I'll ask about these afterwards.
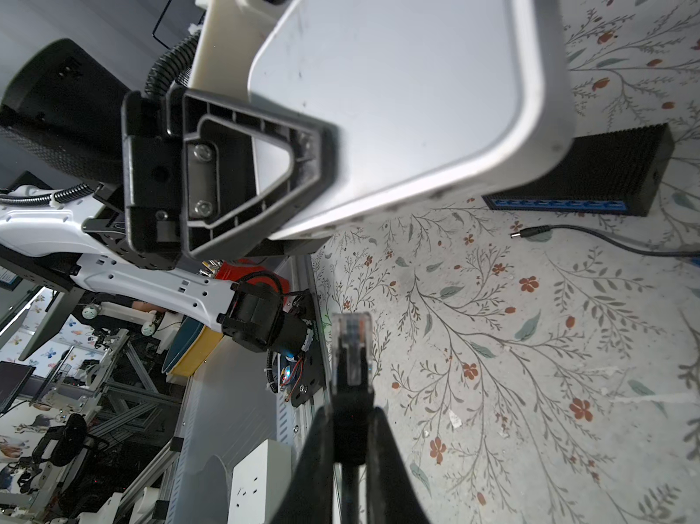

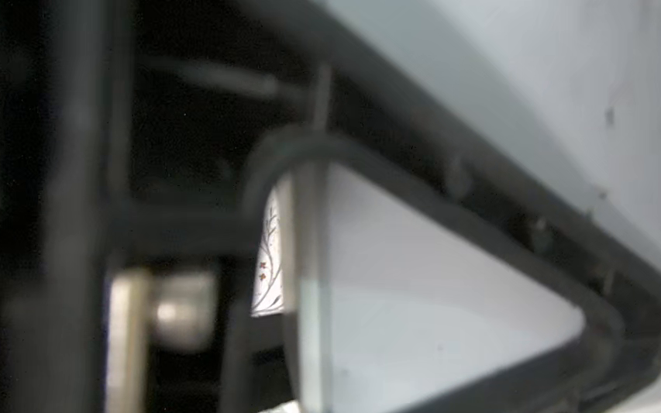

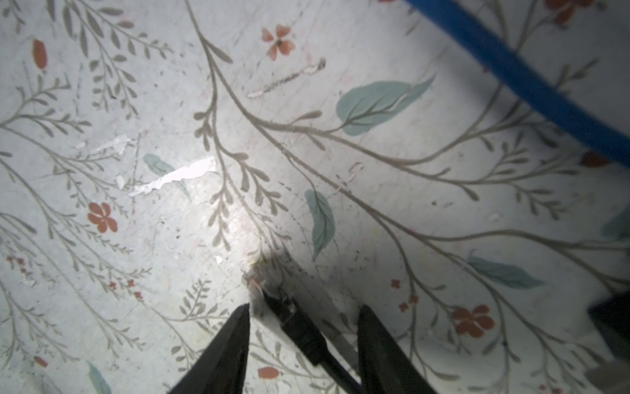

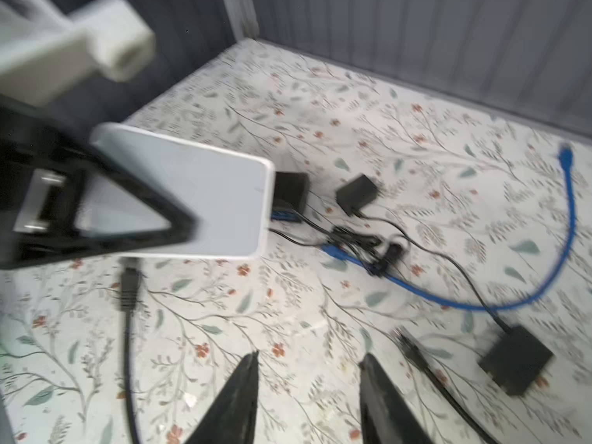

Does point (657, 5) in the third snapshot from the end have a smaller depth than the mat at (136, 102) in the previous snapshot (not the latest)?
Yep

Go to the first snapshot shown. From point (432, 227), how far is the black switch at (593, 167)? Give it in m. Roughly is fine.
0.19 m

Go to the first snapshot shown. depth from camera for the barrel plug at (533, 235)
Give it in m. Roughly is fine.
0.30 m

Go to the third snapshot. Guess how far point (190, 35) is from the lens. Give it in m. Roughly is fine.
0.08 m

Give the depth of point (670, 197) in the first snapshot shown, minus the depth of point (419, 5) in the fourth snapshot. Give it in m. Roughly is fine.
-0.20 m

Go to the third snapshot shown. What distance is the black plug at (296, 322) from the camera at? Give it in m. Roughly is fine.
0.09 m

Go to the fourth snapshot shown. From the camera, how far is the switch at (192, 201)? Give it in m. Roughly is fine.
0.17 m

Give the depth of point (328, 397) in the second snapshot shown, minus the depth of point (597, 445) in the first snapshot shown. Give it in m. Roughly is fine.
-0.14 m

